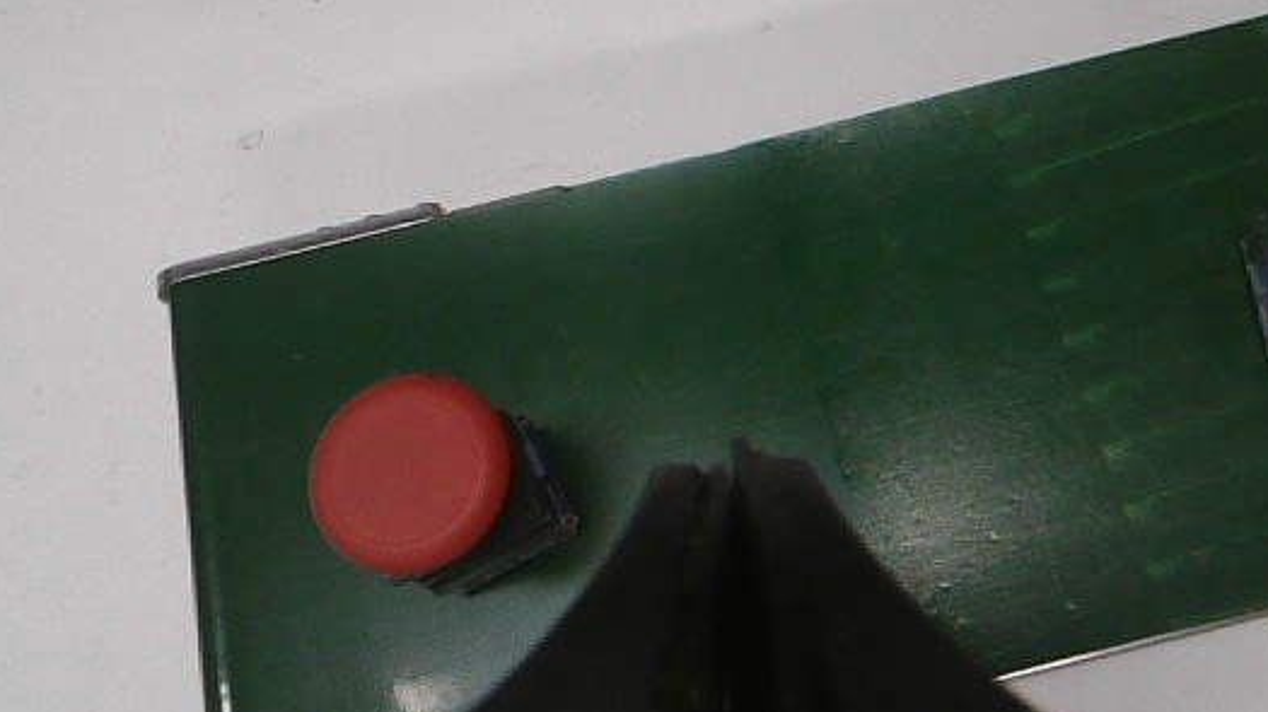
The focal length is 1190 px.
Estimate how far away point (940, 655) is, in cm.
7.9
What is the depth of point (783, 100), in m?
0.40
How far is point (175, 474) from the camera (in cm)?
37.7
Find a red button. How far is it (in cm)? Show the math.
Position in the image: (414, 462)
Opposite edges: (365, 564), (455, 382)
Apparent size = sqrt((455 - 365)**2 + (564 - 382)**2) = 203 px
Actual size ~ 4.1 cm
Depth = focal length * actual size / apparent size = 1190 * 4.1 / 203 = 24.0 cm
